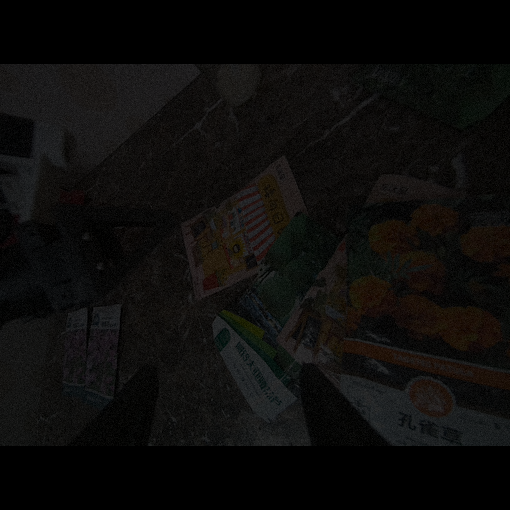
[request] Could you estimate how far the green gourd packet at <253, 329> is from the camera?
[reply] approx. 23.3 cm
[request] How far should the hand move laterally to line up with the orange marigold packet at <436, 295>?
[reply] 15.1 cm to the right
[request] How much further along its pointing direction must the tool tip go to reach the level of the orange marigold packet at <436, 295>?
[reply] approx. 6.5 cm
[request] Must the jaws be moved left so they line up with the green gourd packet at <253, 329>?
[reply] no
